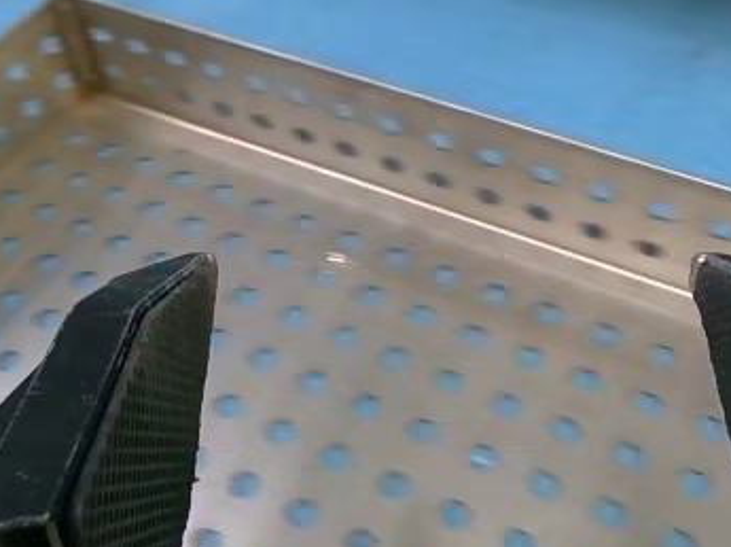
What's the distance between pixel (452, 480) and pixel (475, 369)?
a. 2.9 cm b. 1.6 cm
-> a. 2.9 cm
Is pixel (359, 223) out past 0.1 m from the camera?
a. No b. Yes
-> b. Yes
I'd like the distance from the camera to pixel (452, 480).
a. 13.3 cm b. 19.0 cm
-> b. 19.0 cm
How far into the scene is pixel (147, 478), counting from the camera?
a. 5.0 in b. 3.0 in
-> b. 3.0 in
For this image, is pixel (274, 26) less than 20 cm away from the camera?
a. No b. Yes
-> a. No
